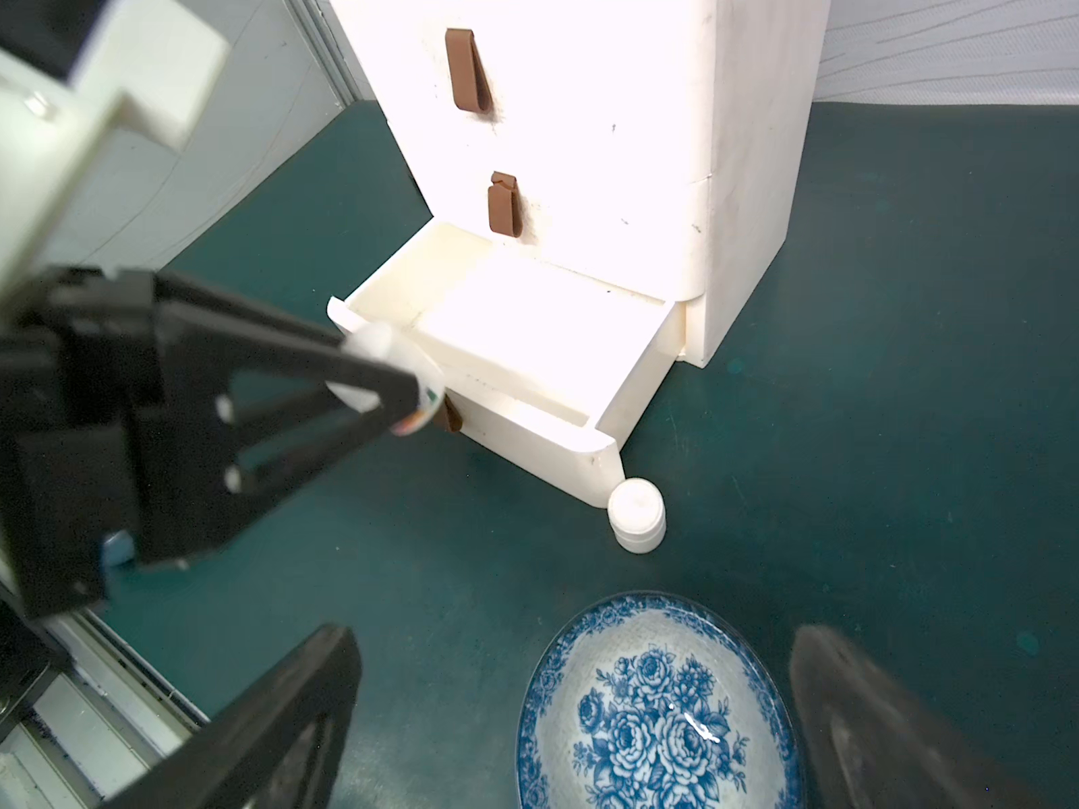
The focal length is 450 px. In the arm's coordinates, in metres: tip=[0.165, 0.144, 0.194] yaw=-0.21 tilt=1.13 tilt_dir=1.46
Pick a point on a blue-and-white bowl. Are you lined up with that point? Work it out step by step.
Blue-and-white bowl: pixel (654, 714)
Spot straight below the gripper: (623, 725)
Gap right in the image ≈ 0.015 m
Gap up in the image ≈ 0.004 m
Image right, in the arm's axes = (cos(yaw), sin(yaw)) = (cos(-0.21), sin(-0.21)) = (0.978, -0.208)
Image up, in the arm's axes = (-sin(yaw), cos(yaw)) = (0.208, 0.978)
Move = gap right * image right + gap up * image up = 0.015 * (0.978, -0.208) + 0.004 * (0.208, 0.978) = (0.016, 0.001) m
Goal = tip + move = (0.165, 0.144) + (0.016, 0.001) = (0.181, 0.145) m
Length of the move = sqrt(0.016^2 + 0.001^2) = 0.016 m
Lined up (within 0.02 m)? 0.016 < 0.02, so yes
